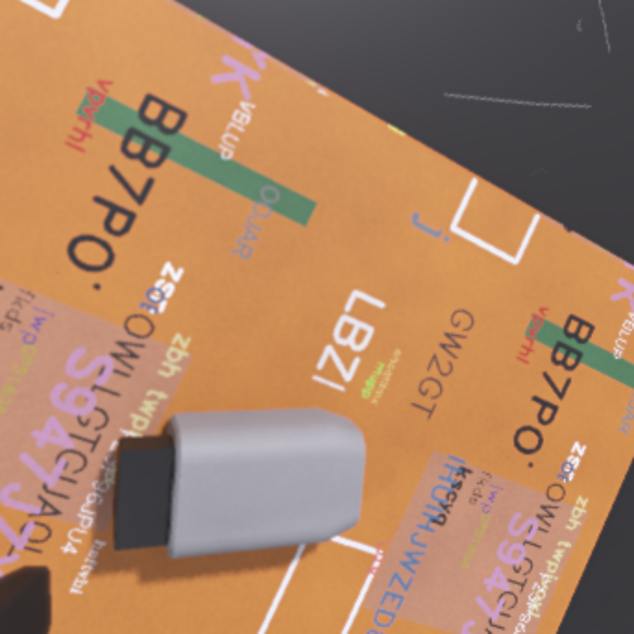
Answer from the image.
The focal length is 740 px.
Question: Give the fingertip-relative position of the book, gripper frame. Give it in inches.
Answer: Travel 1.7 in to the left, 1.2 in up and 1.9 in forward.

Question: If the end effector should aim straight at the spot at pixel (165, 438), what in-plane move is needed, in inches?
Answer: 1.5 in to the left and 0.1 in up in the gripper's frame.

Question: What's the sideways correction so the jaws line up with the plug, in inches?
Answer: It's 0.9 in to the left.

Question: How much does the wrist need to advance for the fingertips to be even with the plug, in inches?
Answer: About 1.5 in.

Question: How far forward until the jaws are level with the spot at pixel (165, 438), in inches?
Answer: Around 1.6 in to go.

